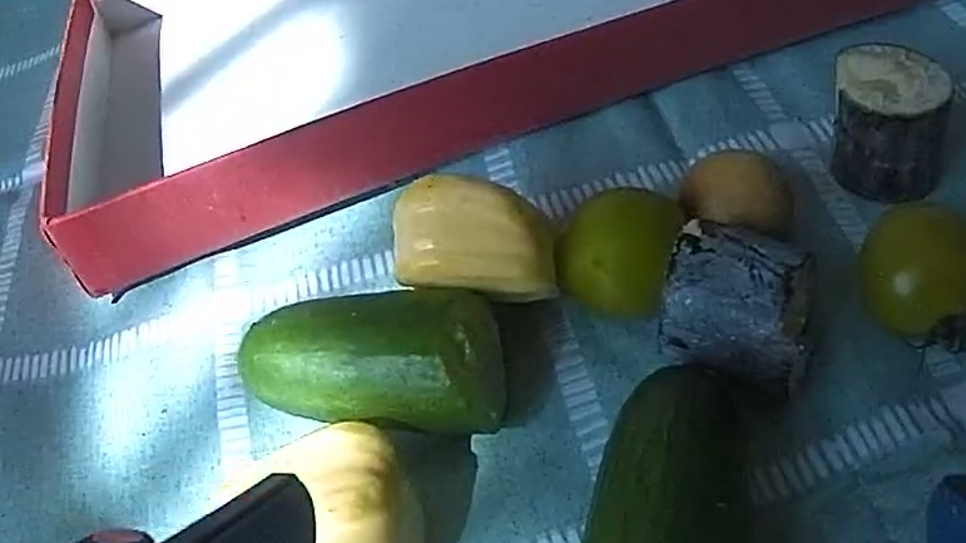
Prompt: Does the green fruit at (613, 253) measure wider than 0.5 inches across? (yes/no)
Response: yes

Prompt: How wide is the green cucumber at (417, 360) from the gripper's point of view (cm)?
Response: Around 3.0 centimetres across.

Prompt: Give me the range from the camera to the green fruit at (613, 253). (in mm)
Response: I'd say 223 millimetres.

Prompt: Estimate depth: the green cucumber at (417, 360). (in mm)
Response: Approximately 205 millimetres.

